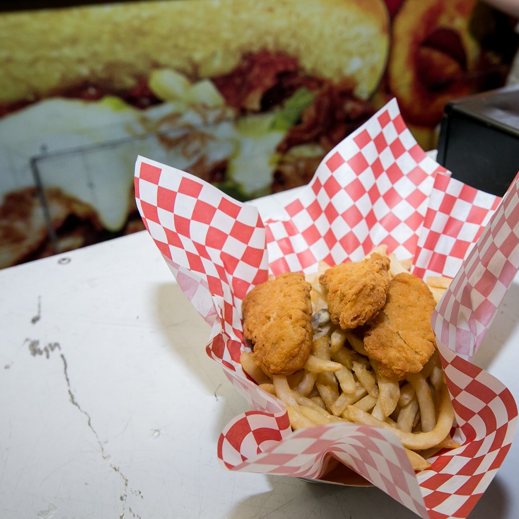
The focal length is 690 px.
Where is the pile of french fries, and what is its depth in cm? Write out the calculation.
Position in the image: (362, 384)
Endpoints: (242, 352), (459, 445)
Size in the image = √((459 − 242)² + (445 − 352)²) = 236 px
True size ≈ 12.6 cm
Distance = focal length × true size ÷ size in the image = 690 × 12.6 ÷ 236 = 36.8 cm
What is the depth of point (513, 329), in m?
0.481
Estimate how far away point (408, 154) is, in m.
0.472
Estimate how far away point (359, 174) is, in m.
0.460
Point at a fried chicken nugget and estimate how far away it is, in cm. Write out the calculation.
Position in the image: (402, 329)
Endpoints: (390, 377), (414, 275)
Size in the image = √((414 − 390)² + (377 − 275)²) = 105 px
True size ≈ 5.6 cm
Distance = focal length × true size ÷ size in the image = 690 × 5.6 ÷ 105 = 36.8 cm
